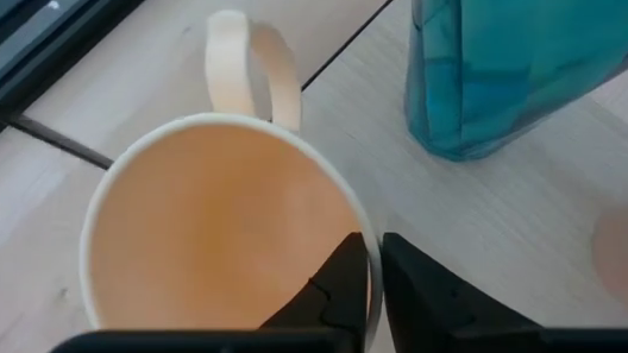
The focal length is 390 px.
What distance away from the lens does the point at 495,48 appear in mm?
106

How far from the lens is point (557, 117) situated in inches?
8.36

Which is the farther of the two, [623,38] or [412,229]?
[412,229]

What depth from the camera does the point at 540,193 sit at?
203mm

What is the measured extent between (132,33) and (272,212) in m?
0.244

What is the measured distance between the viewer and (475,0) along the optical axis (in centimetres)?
9.6

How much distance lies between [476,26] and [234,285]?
0.120m

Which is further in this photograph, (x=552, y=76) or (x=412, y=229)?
(x=412, y=229)

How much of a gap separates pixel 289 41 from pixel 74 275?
22.5 cm

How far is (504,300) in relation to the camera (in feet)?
0.631

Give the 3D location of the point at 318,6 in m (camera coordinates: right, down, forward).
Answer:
(0.004, -0.131, 0.300)

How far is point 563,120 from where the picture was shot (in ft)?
0.694

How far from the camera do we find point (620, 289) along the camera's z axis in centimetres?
18.4

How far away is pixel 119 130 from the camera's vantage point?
29.5cm

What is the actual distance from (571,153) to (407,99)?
0.322ft

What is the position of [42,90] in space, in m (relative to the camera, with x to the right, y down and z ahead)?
(-0.208, -0.066, 0.309)

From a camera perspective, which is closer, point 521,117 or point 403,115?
point 521,117

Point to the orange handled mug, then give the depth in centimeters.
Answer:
[212,224], 14.6 centimeters
